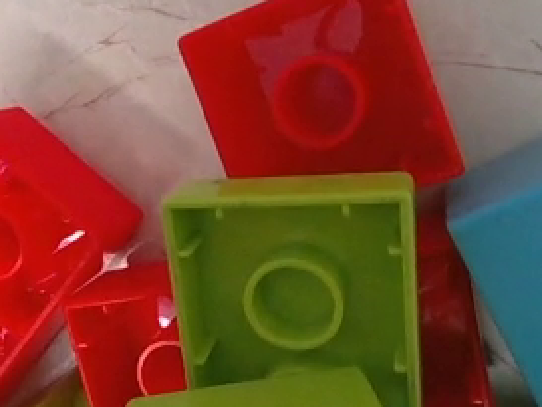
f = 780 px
How far does point (177, 245) lie from the point of view of this shot? Say it as you would aloud. -> one hundred three millimetres
Estimate how far from the lens point (322, 147) is. Say it as you would aloud. -> one hundred thirteen millimetres
I'd like the distance from the camera to point (328, 358). Say it as you would aloud. -> one hundred seven millimetres
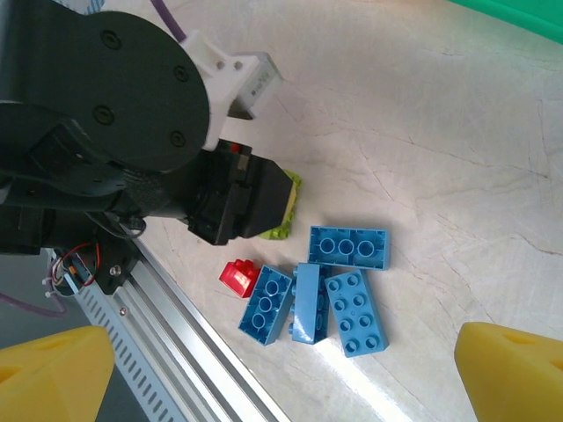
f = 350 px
How far does point (55, 61) lie from the point of view of this shot? Say it as you would aloud. -> one hundred one millimetres
Estimate how far from the lens point (19, 328) is. Say it as you would aloud. -> five hundred one millimetres
I'd like the distance from the camera to point (475, 238). Say it as you would aloud. -> two hundred fifty-nine millimetres
